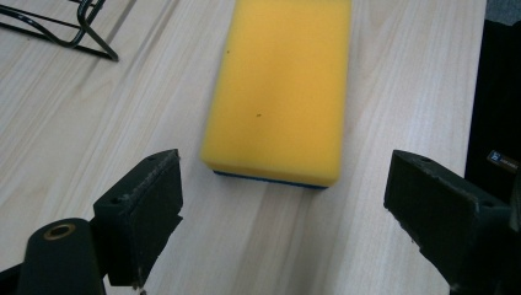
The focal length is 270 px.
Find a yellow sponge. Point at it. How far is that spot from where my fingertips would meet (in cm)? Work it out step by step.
Where the fingertips would meet: at (283, 165), depth ≈ 11.4 cm
Yellow sponge: at (272, 140), depth ≈ 13.1 cm
Ahead = object depth - fingertip depth = 13.1 - 11.4 = 1.7 cm
Right of the fingertips ≈ -0.4 cm
Down from the fingertips ≈ -1.1 cm
Distance = sqrt(ahead^2 + right^2 + down^2) = sqrt(1.7^2 + (-0.4)^2 + (-1.1)^2) = 2.1 cm
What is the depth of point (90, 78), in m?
0.191
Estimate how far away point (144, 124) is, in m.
0.177
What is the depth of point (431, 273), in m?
0.140
